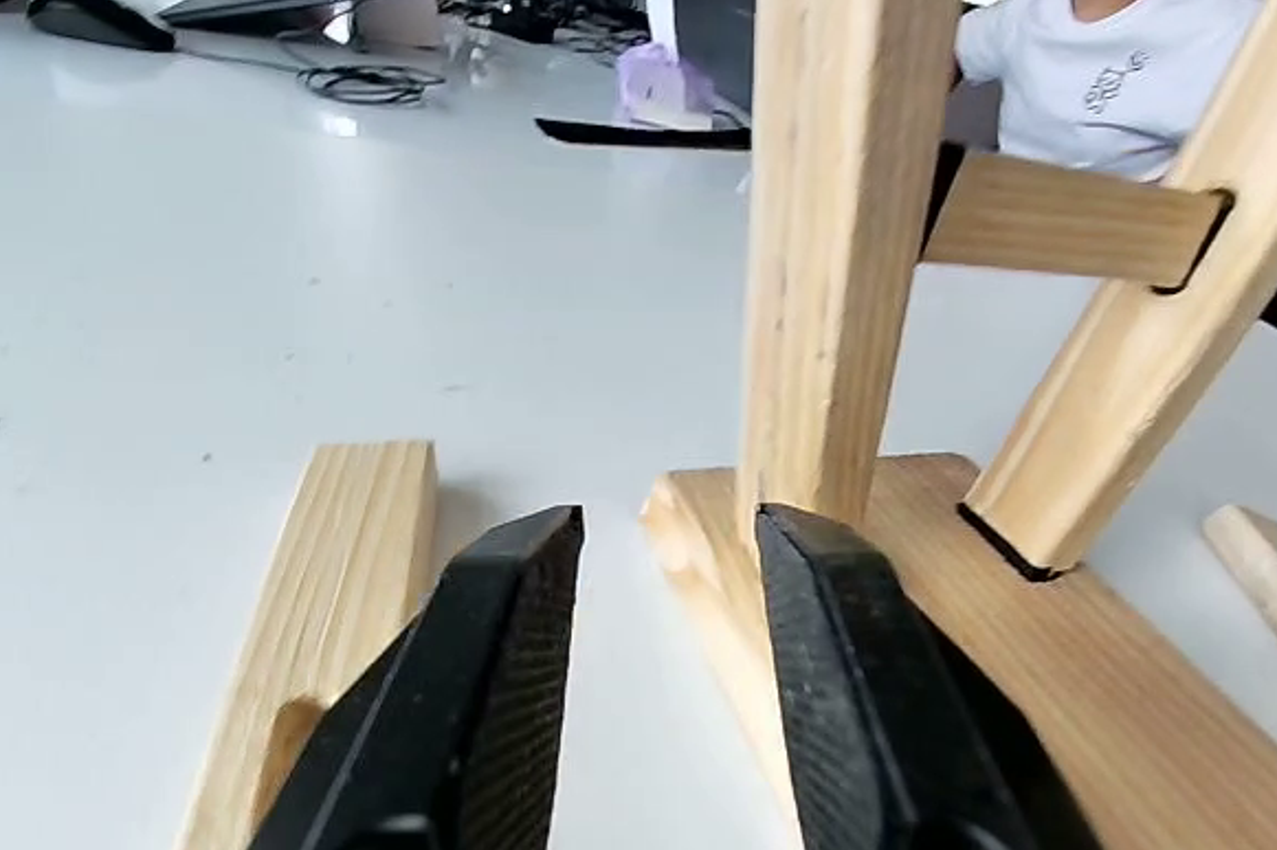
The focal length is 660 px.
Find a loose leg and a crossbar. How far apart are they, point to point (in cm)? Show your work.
Loose leg: at (321, 633), depth ≈ 15.2 cm
Crossbar: at (1069, 216), depth ≈ 15.6 cm
Gap across the image ≈ 19.8 cm
Depth gap = 15.6 - 15.2 = 0.4 cm
Total distance = √(gap across the image² + depth gap²) = √(19.8² + 0.4²) = 19.8 cm
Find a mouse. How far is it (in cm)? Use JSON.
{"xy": [89, 16], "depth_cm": 53.3}
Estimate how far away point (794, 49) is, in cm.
11.4
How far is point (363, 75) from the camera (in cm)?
61.5
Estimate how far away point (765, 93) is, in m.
0.123
